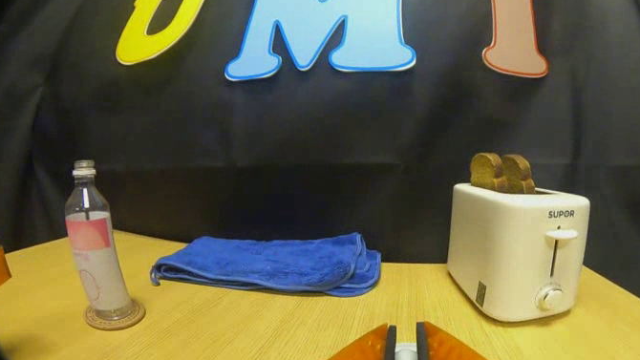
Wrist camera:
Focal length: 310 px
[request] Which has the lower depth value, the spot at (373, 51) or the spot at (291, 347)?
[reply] spot at (291, 347)
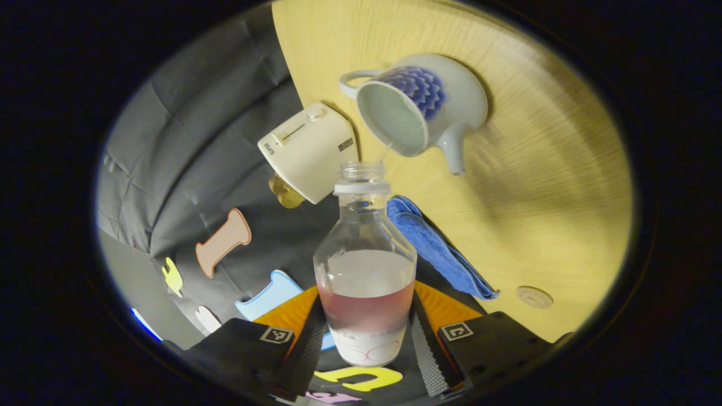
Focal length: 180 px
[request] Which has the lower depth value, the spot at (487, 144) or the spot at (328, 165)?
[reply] spot at (487, 144)
